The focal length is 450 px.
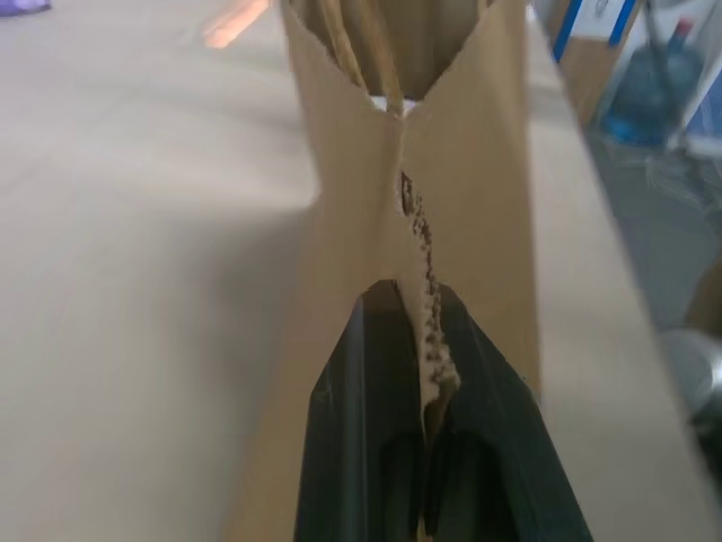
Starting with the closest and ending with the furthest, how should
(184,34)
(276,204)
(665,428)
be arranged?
1. (665,428)
2. (276,204)
3. (184,34)

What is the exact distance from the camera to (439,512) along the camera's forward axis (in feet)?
0.21

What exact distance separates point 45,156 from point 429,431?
13.27 inches

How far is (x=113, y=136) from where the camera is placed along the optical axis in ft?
1.04

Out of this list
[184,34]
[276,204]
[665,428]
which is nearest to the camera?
[665,428]

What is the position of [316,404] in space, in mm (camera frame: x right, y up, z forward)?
(-6, -20, 66)

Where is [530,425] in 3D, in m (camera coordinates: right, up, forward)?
(0.024, -0.022, 0.062)

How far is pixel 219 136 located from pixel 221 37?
213mm

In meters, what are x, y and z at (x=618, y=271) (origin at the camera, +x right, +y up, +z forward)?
(0.145, 0.000, 0.248)

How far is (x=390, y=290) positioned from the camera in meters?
0.08

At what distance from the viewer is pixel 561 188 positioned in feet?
0.99

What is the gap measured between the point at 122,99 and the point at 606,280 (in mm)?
375

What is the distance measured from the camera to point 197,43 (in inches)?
17.74

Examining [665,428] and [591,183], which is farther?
[591,183]

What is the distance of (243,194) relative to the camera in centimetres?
27.3

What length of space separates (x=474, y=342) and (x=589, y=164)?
1.026 ft

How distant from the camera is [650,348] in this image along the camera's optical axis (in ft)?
0.69

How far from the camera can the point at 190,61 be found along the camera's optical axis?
1.367 ft

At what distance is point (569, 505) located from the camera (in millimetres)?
56

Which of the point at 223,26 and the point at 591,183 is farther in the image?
the point at 223,26

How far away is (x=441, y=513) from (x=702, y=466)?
16.7 centimetres
